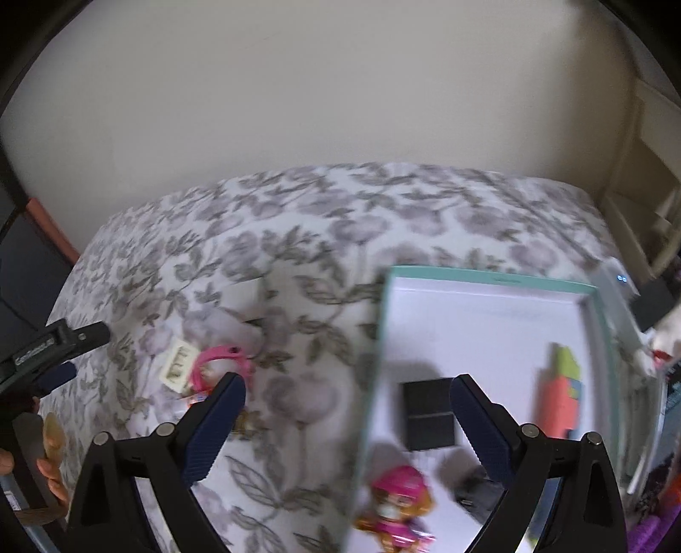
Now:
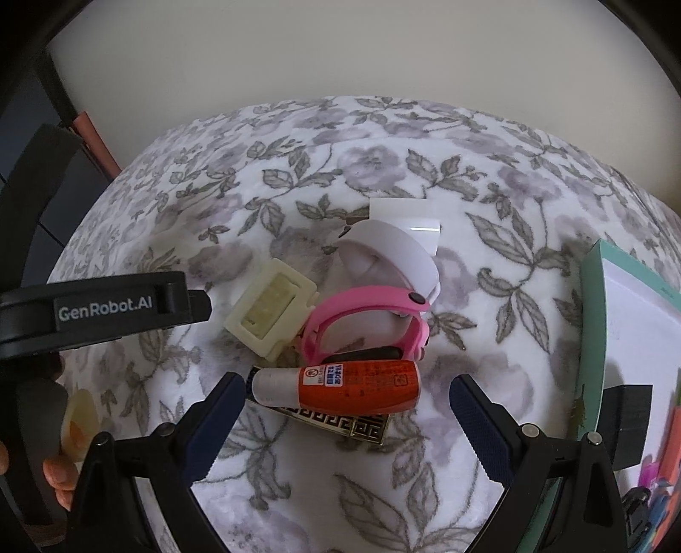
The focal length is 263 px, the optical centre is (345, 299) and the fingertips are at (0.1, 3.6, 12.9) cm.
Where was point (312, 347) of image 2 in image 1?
[197, 384]
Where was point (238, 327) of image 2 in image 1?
[165, 379]
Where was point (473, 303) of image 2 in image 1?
[292, 342]
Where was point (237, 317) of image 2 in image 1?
[164, 374]
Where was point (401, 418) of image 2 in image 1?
[252, 418]
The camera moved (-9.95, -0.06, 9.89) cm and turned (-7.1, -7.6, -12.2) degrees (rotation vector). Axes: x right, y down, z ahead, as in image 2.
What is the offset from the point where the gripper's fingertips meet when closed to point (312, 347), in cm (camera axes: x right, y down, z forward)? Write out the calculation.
Match in image 1: (197, 384)
Lens distortion: too large to triangulate
Depth by eye ~ 12.2 cm
Right of the camera = (x - centre x) * depth / focal length = (312 - 345) * 12.2 / 263 = -1.5 cm
Down from the camera = (y - centre y) * depth / focal length = (347 - 299) * 12.2 / 263 = 2.2 cm
From the fingertips = (right, down, depth) - fingertips = (-1.5, 2.2, 12.2) - (0.1, 3.6, 12.9) = (-1.6, -1.4, -0.7) cm
Between the fingers? maybe
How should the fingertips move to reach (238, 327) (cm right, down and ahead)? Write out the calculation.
Match in image 1: (165, 379)
Lens distortion: too large to triangulate
Depth by eye ~ 13.4 cm
Right of the camera ~ -5.8 cm
Down from the camera ~ 1.5 cm
From the fingertips = (right, down, depth) - fingertips = (-5.8, 1.5, 13.4) - (0.1, 3.6, 12.9) = (-5.9, -2.1, 0.5) cm
Between the fingers? no
